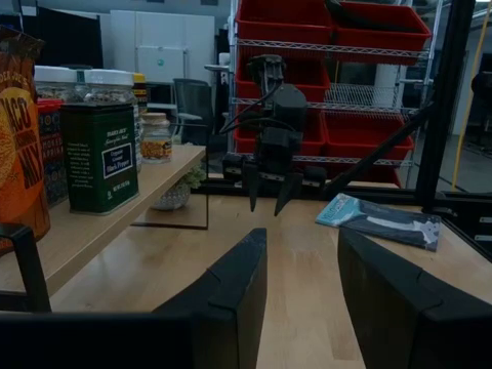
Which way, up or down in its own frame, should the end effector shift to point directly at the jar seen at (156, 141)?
Down
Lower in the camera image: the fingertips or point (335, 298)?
Point (335, 298)
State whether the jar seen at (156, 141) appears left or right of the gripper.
Left
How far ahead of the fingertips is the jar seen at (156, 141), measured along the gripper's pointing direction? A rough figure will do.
Approx. 302 mm
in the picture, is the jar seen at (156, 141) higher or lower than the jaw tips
Higher
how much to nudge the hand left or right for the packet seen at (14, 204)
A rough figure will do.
161 mm left
